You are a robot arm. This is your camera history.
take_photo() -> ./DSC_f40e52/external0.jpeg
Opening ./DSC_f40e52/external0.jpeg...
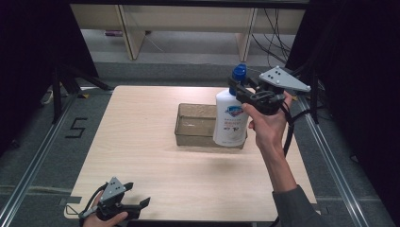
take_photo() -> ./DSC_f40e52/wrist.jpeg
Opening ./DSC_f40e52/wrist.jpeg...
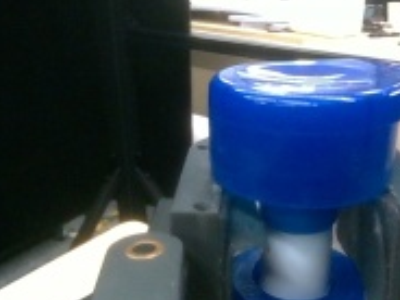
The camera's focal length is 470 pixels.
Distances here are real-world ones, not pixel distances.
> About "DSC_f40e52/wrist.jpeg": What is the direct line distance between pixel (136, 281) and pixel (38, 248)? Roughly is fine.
about 1.7 m
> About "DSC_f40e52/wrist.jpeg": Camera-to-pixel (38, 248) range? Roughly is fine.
about 1.7 m
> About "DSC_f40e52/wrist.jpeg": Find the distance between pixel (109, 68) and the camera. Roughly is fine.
about 1.5 m
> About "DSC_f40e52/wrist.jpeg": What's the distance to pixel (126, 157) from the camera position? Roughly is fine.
about 1.6 m
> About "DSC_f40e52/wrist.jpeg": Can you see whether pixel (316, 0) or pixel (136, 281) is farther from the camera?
pixel (316, 0)
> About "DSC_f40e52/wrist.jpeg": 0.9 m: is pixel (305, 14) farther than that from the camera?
yes
